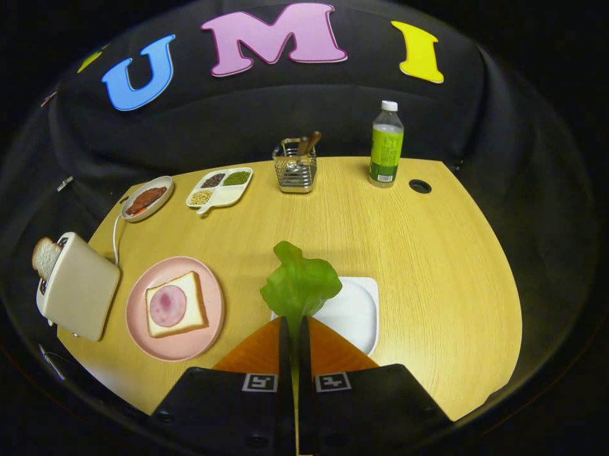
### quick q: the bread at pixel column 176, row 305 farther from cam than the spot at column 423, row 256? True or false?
false

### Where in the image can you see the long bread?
This photo doesn't show any long bread.

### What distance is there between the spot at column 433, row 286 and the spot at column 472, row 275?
Around 3.6 inches, point to point.

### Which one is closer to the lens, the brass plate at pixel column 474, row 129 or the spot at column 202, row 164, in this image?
No brass plate in view, so I can't say.

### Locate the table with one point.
column 424, row 253

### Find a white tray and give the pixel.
column 357, row 313

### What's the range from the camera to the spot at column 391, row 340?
The depth is 8.5 inches.

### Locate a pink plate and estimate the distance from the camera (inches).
column 139, row 316, 9.3 inches

